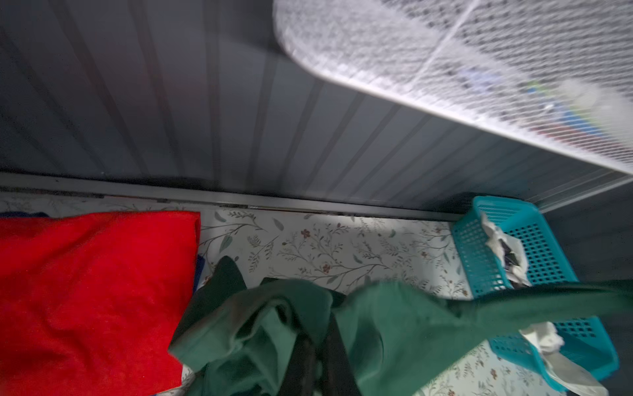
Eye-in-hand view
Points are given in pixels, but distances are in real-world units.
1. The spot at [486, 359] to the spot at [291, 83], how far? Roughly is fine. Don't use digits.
sixty-three centimetres
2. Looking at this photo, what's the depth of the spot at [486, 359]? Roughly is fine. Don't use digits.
forty-eight centimetres
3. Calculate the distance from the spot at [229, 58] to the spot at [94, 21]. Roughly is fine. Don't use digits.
eleven centimetres
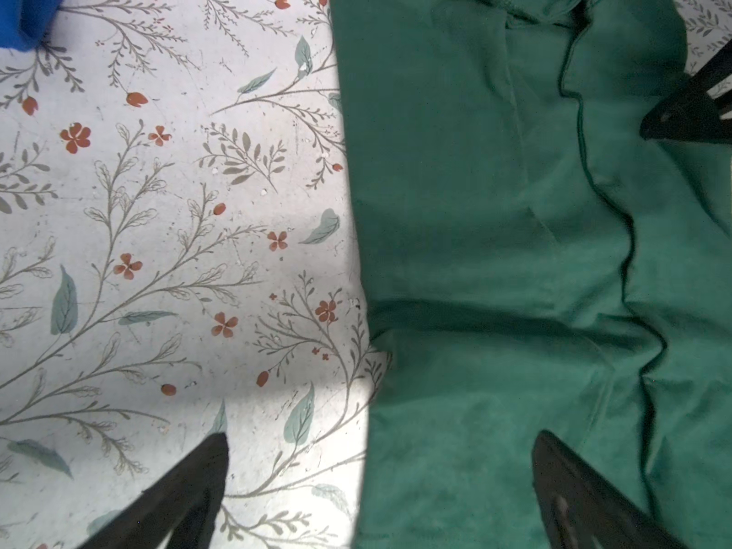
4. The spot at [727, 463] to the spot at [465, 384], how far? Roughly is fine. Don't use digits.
seventeen centimetres
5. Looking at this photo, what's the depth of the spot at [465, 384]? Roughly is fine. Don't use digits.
seventeen centimetres
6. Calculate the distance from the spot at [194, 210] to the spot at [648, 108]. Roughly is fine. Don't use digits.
thirty-one centimetres
